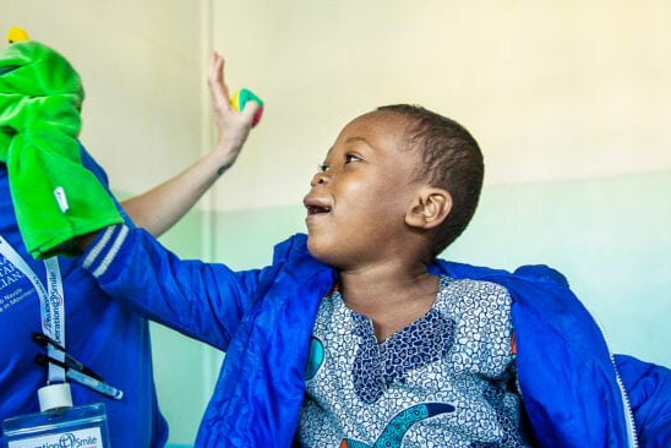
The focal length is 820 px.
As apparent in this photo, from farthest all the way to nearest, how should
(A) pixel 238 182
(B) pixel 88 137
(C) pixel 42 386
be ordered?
(A) pixel 238 182 > (B) pixel 88 137 > (C) pixel 42 386

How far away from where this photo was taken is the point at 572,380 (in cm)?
123

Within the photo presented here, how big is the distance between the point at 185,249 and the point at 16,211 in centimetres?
292

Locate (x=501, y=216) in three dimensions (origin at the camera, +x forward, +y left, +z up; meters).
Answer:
(3.81, -0.73, 0.04)

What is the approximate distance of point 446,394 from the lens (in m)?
1.21

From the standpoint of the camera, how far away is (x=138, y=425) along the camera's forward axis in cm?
134

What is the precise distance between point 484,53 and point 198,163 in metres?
2.55

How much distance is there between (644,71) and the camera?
3690mm

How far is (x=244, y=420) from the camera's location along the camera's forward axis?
1.24m

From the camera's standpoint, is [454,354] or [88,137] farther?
[88,137]

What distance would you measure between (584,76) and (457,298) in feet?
8.88

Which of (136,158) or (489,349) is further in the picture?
(136,158)

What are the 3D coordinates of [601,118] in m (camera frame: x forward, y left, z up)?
(3.73, -1.13, 0.46)

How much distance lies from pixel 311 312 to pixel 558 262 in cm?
263

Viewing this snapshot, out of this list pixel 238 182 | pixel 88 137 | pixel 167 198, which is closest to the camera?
pixel 167 198

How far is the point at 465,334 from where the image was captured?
128 centimetres

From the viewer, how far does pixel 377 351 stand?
128 centimetres

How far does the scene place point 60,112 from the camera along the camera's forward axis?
1292 mm

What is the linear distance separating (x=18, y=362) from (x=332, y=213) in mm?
560

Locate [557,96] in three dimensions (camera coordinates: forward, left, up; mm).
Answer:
(3795, -965, 564)

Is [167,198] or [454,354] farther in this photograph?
[167,198]

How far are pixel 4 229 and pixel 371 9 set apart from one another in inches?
123

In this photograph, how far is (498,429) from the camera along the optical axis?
1.21 meters
